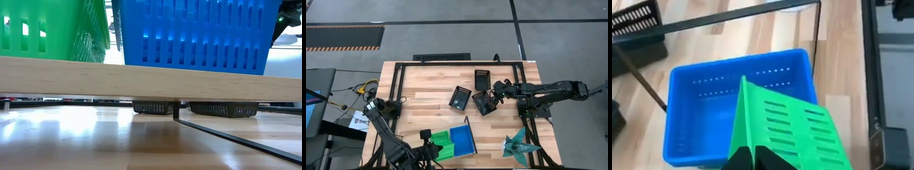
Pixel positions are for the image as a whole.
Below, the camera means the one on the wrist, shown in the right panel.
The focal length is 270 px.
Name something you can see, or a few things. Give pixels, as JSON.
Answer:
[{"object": "green basket", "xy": [802, 147]}]

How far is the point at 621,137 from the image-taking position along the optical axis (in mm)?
395

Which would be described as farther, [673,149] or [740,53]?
[740,53]

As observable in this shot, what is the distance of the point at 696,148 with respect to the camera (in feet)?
1.012

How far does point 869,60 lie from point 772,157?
380 millimetres

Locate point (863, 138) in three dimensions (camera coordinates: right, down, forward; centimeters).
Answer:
(13.0, 7.1, 36.6)

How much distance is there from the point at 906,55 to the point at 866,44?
111.3cm

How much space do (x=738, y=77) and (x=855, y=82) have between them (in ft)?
0.608

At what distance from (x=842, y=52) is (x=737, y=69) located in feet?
0.663

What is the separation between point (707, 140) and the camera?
0.317 m

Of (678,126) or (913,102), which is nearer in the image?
(678,126)

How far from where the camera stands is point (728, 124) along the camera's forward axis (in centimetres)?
32.7

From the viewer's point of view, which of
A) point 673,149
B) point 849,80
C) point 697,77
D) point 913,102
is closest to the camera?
point 673,149

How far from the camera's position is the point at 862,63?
1.412ft

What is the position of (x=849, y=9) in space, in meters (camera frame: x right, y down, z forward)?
(0.144, -0.127, 0.494)

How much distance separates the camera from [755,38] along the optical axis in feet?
1.573

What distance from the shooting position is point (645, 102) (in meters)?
0.427

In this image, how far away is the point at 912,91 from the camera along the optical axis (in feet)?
4.335
